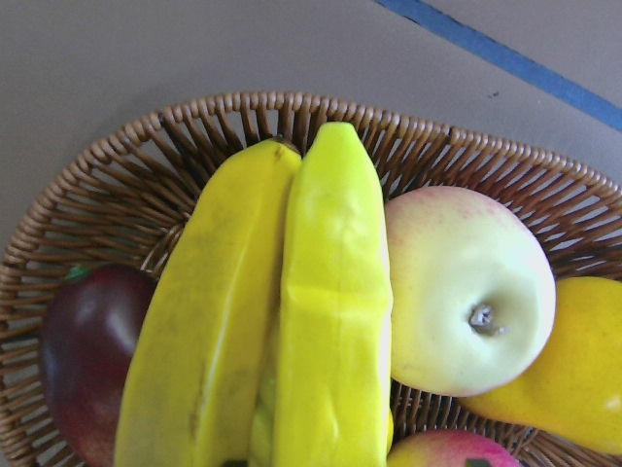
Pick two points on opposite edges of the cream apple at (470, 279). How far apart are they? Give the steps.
Physical span ≈ 7.5 cm
Edges: (467, 188), (475, 394)
Apparent span = √((475 − 467)² + (394 − 188)²) = 206 px
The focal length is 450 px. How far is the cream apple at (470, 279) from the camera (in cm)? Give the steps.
Distance from the camera = focal length × physical span ÷ apparent span = 450 × 7.5 ÷ 206 = 16.4 cm
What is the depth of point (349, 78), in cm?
20.9
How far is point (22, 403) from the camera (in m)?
0.189
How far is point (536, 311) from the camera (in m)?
0.154
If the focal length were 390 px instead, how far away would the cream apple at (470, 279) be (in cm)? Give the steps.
Distance from the camera = focal length × physical span ÷ apparent span = 390 × 7.5 ÷ 206 = 14.2 cm
